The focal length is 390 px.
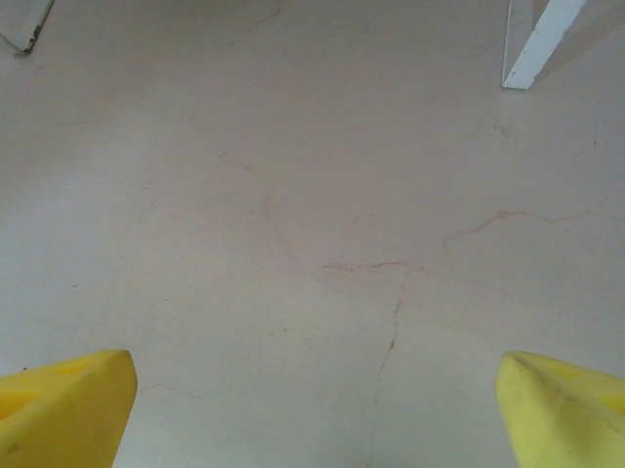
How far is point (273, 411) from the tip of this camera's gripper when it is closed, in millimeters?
79

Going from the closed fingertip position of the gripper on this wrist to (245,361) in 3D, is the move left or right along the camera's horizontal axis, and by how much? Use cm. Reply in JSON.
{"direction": "left", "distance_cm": 3.0}

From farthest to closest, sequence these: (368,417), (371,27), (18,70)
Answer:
1. (18,70)
2. (371,27)
3. (368,417)

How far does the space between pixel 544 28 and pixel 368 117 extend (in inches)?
3.10

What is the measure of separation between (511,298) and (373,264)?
0.06 metres

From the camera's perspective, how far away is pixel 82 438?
0.245 ft

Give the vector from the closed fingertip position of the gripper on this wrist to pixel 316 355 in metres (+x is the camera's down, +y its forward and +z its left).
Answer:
(0.018, 0.069, -0.001)

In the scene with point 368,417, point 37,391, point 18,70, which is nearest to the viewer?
point 37,391

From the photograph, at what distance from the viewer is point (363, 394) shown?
0.515ft

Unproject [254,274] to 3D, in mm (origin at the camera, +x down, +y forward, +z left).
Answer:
(19, 176, 26)

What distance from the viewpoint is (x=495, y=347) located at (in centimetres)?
15.6

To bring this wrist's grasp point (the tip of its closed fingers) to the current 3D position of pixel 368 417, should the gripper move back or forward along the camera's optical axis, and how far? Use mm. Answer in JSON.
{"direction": "forward", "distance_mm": 60}

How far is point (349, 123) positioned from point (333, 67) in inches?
1.37

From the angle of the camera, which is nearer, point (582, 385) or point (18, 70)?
point (582, 385)

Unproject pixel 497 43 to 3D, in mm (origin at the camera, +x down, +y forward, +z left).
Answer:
(-98, 194, -96)

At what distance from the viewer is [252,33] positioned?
0.21 metres

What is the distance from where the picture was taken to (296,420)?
157 millimetres

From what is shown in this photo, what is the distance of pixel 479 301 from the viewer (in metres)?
0.16

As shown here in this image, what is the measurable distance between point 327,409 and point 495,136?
0.478 ft

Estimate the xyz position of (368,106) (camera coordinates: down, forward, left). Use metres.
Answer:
(-0.064, 0.193, -0.029)

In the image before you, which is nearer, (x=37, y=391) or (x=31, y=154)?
(x=37, y=391)

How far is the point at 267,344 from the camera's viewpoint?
0.17 metres

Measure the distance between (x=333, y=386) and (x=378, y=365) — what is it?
0.02 metres

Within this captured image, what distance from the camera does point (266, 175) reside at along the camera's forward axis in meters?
0.19

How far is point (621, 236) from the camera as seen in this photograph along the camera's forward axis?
162 mm

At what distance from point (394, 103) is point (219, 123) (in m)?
0.09
